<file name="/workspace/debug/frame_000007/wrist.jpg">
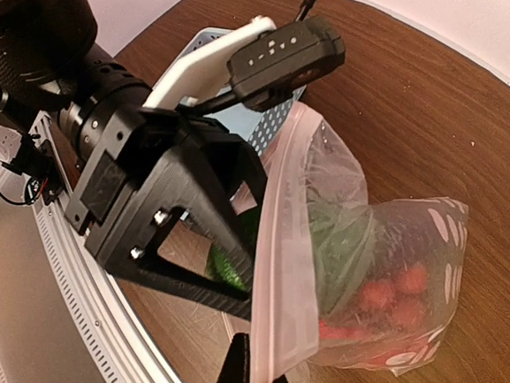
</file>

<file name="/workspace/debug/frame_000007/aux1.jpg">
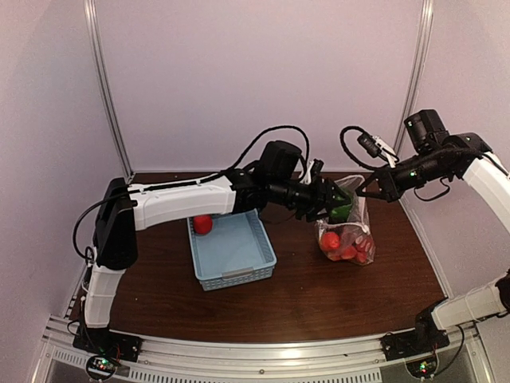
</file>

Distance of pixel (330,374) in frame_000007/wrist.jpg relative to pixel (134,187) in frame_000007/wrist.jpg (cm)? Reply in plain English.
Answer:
The Euclidean distance from pixel (134,187) in frame_000007/wrist.jpg to pixel (330,374) in frame_000007/wrist.jpg measures 33.7 cm.
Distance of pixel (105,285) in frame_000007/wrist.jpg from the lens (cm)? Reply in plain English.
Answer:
Pixel (105,285) in frame_000007/wrist.jpg has a depth from the camera of 44.7 cm.
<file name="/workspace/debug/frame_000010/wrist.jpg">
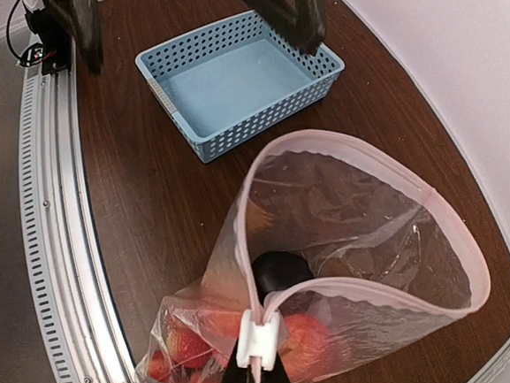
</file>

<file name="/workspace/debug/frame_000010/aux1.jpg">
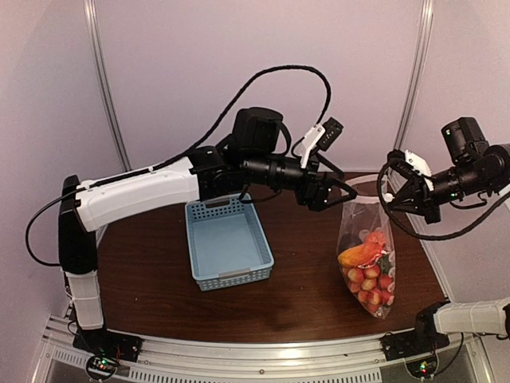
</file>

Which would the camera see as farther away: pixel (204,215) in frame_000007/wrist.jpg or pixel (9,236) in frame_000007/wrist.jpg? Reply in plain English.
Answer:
Of the two, pixel (204,215) in frame_000007/wrist.jpg and pixel (9,236) in frame_000007/wrist.jpg, the farther is pixel (9,236) in frame_000007/wrist.jpg.
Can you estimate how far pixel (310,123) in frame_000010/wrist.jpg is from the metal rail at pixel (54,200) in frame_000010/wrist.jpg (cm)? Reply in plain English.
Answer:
Pixel (310,123) in frame_000010/wrist.jpg lies at a distance from the metal rail at pixel (54,200) in frame_000010/wrist.jpg of about 45.0 cm.
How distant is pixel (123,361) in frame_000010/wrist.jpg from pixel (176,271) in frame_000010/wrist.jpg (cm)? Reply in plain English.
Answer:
The segment joining pixel (176,271) in frame_000010/wrist.jpg and pixel (123,361) in frame_000010/wrist.jpg has a length of 15.0 cm.
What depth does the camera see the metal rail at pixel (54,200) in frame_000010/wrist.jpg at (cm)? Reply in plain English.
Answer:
Judging by eye, the metal rail at pixel (54,200) in frame_000010/wrist.jpg is 40.2 cm from the camera.
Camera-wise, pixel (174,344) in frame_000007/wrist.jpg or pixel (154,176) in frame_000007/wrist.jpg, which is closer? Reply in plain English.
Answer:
Pixel (174,344) in frame_000007/wrist.jpg and pixel (154,176) in frame_000007/wrist.jpg differ in depth, and the closer of them is pixel (154,176) in frame_000007/wrist.jpg.
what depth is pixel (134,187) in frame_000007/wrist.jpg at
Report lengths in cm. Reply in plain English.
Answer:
The distance between the lens and pixel (134,187) in frame_000007/wrist.jpg is 11.0 cm.
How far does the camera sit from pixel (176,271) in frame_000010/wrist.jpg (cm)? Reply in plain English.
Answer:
From the lens, pixel (176,271) in frame_000010/wrist.jpg is about 39.1 cm away.
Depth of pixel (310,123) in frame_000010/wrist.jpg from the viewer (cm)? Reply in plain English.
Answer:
The camera sees pixel (310,123) in frame_000010/wrist.jpg at a depth of 51.1 cm.
